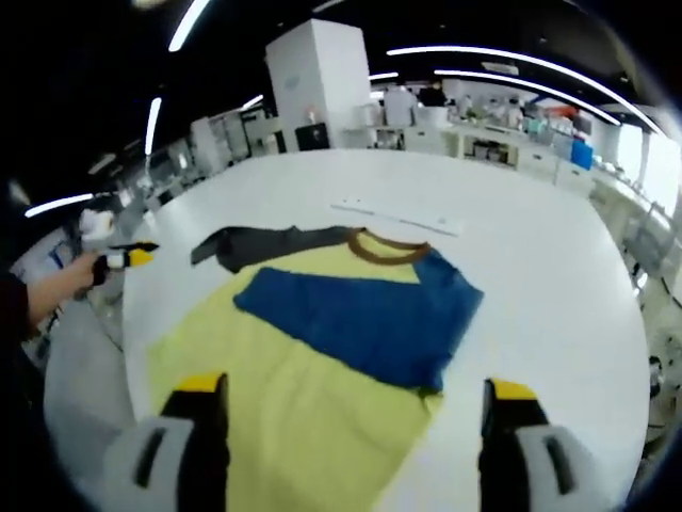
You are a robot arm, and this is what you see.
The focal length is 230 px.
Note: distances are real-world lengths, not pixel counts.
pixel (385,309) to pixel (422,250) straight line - 122 mm
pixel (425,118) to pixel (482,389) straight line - 2393 mm
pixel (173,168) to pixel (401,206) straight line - 5975 mm
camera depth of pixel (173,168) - 3675 mm
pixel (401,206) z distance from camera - 460 mm
